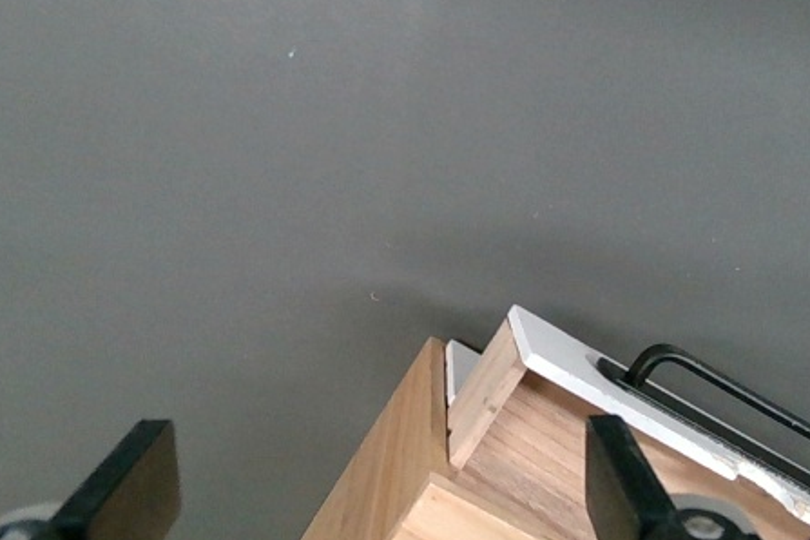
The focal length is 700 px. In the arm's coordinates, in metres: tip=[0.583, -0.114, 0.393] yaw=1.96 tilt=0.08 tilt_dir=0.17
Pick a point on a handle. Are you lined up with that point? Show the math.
Handle: pixel (658, 354)
Where the gripper would land: (423, 195)
Error right in the image ≈ 0.143 m
Error up in the image ≈ -0.074 m
Image right, in the arm's axes = (cos(yaw), sin(yaw)) = (cos(1.96), sin(1.96)) = (-0.379, 0.925)
Image up, in the arm's axes = (-sin(yaw), cos(yaw)) = (-0.925, -0.379)
Move = error right × image right + error up × image up = 0.143 × (-0.379, 0.925) + (-0.074) × (-0.925, -0.379) = (0.014, 0.160) m
New position = tip + move = (0.583, -0.114) + (0.014, 0.160) = (0.597, 0.046) m
Distance to move = √(0.014² + 0.160²) = 0.161 m
Lined up (within 0.02 m)? 0.161 ≥ 0.02, so no
